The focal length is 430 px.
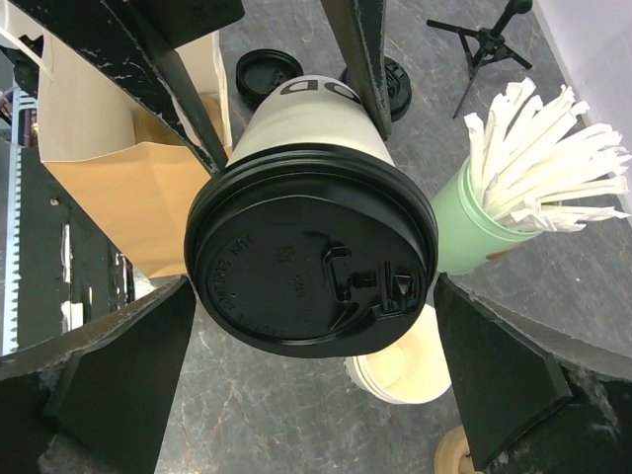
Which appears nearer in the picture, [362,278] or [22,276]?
[362,278]

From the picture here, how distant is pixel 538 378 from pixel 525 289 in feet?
1.798

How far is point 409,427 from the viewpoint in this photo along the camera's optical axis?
48.8 centimetres

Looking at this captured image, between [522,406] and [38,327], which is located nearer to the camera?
[522,406]

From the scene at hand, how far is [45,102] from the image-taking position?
268mm

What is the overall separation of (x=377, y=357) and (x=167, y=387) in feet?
1.233

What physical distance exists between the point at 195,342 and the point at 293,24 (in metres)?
0.499

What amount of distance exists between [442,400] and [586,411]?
0.482 m

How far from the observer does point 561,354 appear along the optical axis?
3.21 inches

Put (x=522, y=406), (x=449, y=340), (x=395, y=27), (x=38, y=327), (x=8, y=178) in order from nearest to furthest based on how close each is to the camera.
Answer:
(x=522, y=406), (x=449, y=340), (x=38, y=327), (x=8, y=178), (x=395, y=27)

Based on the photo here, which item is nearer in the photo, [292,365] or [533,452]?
[533,452]

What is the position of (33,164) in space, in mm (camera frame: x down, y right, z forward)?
(-89, -348, 523)

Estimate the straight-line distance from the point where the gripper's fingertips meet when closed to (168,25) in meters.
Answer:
0.125

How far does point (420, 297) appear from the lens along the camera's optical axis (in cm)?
14.1

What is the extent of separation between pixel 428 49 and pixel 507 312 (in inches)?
26.76

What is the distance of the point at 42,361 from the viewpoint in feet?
0.252

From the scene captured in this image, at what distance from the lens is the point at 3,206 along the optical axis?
0.503 m

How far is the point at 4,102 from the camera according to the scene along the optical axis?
0.547m

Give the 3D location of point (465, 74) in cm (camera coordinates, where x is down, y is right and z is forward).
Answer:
(-26.2, 24.1, 68.5)

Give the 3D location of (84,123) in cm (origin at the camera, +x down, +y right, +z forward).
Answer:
(-8.9, -18.3, 33.6)

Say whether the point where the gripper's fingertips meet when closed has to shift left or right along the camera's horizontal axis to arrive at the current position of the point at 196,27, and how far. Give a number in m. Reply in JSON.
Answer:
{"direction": "left", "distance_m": 0.052}

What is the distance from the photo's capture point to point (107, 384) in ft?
0.290

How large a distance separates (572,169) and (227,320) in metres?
0.375

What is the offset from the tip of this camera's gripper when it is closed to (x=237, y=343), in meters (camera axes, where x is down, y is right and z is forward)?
(0.105, -0.090, 0.343)

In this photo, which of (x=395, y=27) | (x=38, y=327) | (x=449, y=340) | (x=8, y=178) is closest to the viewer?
(x=449, y=340)

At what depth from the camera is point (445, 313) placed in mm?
137

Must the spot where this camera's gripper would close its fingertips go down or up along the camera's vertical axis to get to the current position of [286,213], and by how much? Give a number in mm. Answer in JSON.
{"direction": "up", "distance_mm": 24}
